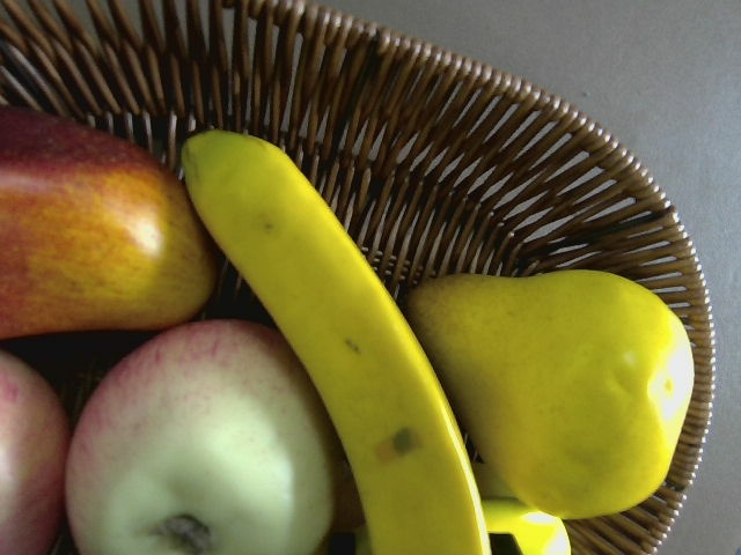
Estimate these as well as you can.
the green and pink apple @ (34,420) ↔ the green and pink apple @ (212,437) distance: 4.9 cm
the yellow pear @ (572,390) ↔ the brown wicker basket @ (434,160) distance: 8.8 cm
